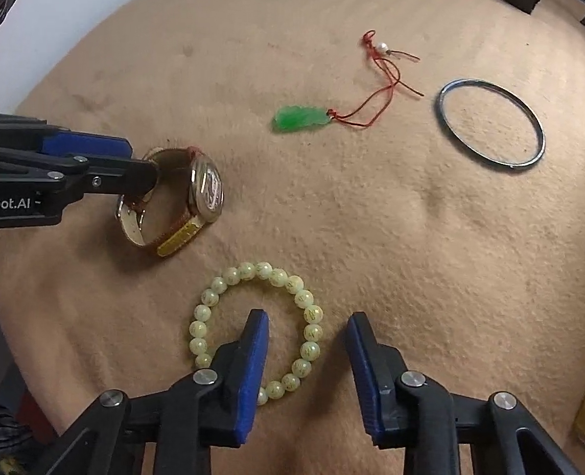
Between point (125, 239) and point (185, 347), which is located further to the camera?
point (125, 239)

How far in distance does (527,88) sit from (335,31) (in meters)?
0.145

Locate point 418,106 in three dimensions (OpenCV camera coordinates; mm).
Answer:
(71, -74, 156)

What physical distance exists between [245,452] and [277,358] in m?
0.045

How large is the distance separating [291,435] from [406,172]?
0.421ft

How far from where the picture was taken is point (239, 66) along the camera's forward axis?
0.195m

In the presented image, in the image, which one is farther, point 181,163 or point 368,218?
point 181,163

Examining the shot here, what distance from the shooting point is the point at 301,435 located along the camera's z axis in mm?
108

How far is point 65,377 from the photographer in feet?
0.430

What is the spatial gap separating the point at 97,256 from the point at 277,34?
7.85 inches

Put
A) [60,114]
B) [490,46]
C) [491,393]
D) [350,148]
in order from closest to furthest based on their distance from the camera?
[491,393]
[350,148]
[490,46]
[60,114]

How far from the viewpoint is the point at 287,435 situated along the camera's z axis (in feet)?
0.357

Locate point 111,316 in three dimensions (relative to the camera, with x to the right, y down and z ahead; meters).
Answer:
(-0.095, 0.041, 0.141)

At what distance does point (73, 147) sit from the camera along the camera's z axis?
0.142 m

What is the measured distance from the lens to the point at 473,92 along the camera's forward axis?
0.155m

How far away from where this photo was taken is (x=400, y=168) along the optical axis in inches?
5.63

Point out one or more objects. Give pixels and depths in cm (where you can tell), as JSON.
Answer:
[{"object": "pale bead bracelet", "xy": [313, 314]}, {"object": "dark bangle", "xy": [492, 125]}, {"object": "green pendant", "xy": [301, 117], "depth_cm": 16.5}]

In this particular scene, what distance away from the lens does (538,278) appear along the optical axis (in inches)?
4.36
